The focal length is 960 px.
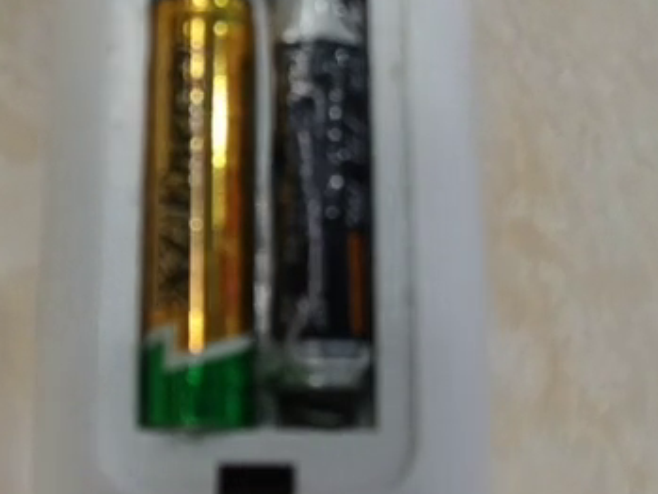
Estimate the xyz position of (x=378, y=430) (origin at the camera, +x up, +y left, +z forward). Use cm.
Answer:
(-1.6, -0.4, 8.4)

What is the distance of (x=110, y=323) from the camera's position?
82 mm

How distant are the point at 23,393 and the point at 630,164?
239mm

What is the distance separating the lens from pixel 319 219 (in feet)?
0.284

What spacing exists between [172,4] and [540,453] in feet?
0.686

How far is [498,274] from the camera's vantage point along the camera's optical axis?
0.279 meters

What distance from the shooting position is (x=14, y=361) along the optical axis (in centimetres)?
18.5

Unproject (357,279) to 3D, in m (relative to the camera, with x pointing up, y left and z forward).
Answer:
(-0.003, -0.003, 0.086)

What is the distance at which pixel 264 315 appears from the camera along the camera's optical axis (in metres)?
0.084

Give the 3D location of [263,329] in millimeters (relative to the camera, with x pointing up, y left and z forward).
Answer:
(-7, 6, 84)

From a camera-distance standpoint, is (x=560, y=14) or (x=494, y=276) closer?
(x=494, y=276)

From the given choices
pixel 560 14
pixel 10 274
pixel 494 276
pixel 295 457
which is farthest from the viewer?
pixel 560 14

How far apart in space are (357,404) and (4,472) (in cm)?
11.7

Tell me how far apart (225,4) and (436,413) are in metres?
0.043

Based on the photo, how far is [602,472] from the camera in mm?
280

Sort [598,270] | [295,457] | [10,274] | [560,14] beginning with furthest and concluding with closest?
[560,14], [598,270], [10,274], [295,457]

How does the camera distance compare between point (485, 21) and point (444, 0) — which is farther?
point (485, 21)

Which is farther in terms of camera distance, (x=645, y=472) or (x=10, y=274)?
(x=645, y=472)

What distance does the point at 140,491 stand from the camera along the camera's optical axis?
8.0 cm

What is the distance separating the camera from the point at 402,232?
0.290 feet

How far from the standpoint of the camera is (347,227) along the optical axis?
0.087 metres
